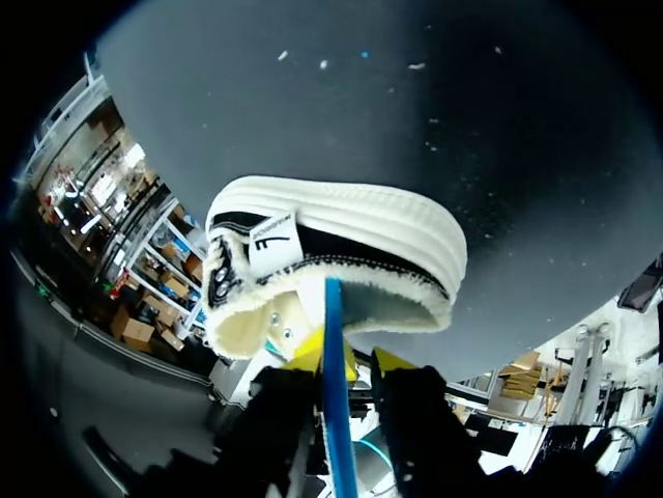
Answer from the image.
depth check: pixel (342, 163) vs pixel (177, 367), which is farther pixel (177, 367)
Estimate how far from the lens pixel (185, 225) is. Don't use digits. two thousand sixty-one millimetres
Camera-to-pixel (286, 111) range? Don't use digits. ninety-two millimetres
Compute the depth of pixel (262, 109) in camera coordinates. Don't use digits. ninety-five millimetres
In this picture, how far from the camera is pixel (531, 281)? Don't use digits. ninety-nine millimetres
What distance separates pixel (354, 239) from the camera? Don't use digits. one hundred six millimetres
